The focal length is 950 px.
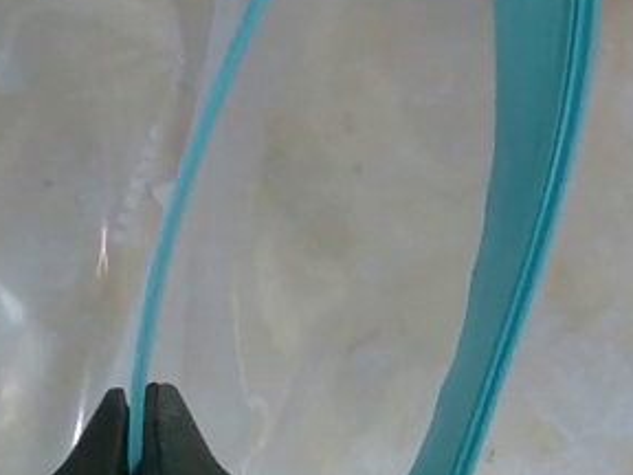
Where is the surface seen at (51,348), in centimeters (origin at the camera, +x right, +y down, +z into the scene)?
(-7.2, 3.0, 24.9)

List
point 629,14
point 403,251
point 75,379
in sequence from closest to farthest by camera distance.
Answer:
1. point 75,379
2. point 403,251
3. point 629,14

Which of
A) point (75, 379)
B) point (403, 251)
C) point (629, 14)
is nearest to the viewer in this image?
point (75, 379)

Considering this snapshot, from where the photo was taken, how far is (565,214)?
29.8cm

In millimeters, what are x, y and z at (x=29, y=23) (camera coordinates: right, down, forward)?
(-81, -61, 263)

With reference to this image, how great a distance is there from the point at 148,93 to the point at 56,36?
31 mm

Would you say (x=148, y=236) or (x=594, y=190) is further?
(x=594, y=190)

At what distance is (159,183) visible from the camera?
0.871ft

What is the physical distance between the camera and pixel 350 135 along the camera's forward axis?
0.28 m

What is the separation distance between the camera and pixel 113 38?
0.882 feet

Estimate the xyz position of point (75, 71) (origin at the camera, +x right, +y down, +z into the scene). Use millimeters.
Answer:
(-68, -47, 264)

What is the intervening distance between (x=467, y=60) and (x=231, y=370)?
0.384ft

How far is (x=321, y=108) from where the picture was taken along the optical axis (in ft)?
0.93

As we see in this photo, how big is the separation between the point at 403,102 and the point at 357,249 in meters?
0.05

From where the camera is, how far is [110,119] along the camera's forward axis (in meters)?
0.27

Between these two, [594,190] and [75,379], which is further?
[594,190]

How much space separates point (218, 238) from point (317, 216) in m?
0.03

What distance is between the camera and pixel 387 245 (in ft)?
0.92

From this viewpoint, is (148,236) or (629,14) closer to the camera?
(148,236)

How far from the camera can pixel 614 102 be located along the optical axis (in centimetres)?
30.8

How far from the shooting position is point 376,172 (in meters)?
0.28

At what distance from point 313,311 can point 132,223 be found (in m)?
0.06

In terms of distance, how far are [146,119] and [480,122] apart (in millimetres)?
99
